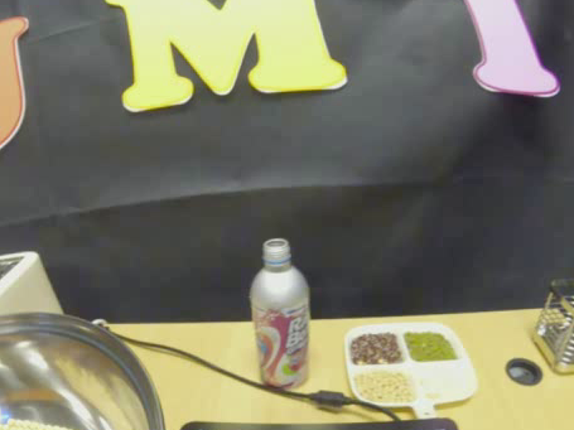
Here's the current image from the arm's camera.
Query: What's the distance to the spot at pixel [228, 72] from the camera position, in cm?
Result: Close to 61.8 centimetres.
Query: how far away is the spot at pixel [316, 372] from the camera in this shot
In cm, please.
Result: It's roughly 48.5 centimetres from the lens.
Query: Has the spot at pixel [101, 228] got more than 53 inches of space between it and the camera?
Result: nope
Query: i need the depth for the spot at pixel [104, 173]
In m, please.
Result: 0.643 metres from the camera.
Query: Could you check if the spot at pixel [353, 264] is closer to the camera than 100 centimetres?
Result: yep
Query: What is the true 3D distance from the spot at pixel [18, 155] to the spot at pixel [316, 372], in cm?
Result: The distance is about 63.9 centimetres.
